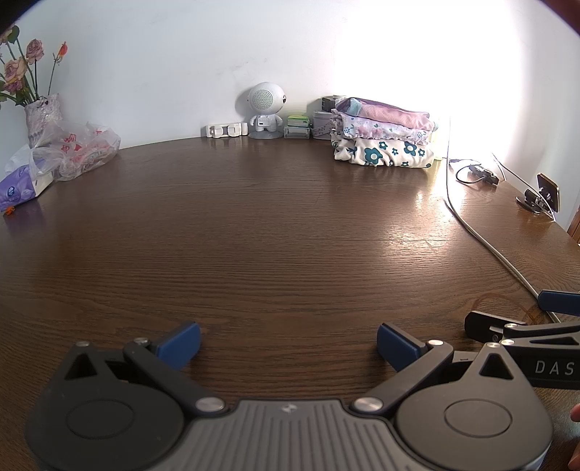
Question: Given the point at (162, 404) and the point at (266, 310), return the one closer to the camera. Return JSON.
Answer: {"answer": "point at (162, 404)"}

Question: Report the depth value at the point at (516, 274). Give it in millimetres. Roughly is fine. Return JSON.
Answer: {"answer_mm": 203}

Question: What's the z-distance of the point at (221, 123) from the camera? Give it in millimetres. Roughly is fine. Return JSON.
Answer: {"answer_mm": 594}

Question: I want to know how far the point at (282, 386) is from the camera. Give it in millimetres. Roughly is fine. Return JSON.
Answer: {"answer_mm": 132}

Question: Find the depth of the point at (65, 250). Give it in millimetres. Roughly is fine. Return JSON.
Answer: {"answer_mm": 224}

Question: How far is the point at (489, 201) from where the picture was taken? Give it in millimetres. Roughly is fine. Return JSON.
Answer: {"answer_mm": 346}

